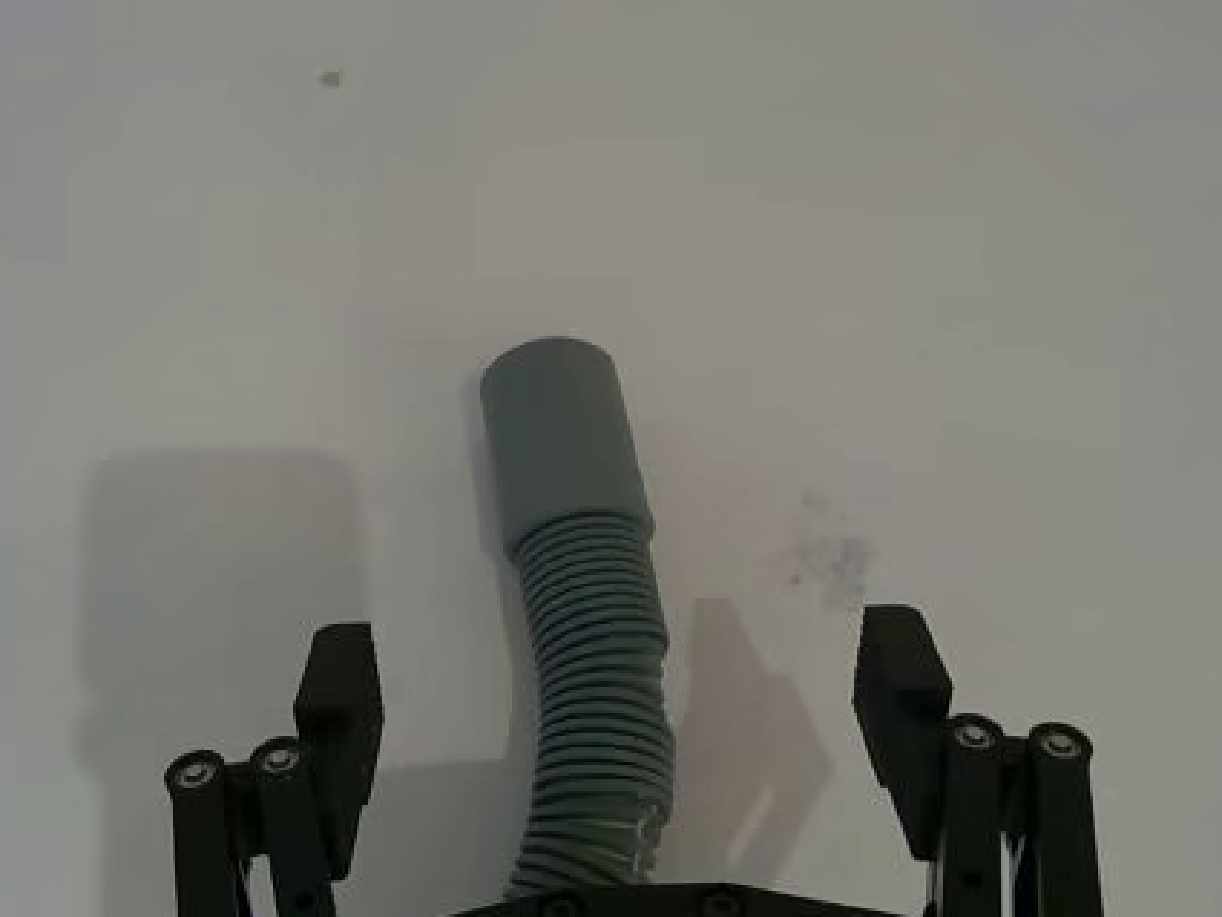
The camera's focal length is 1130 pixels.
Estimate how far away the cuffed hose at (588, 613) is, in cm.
18.8
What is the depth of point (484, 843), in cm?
19.2
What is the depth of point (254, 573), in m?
0.205
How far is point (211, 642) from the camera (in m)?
0.199
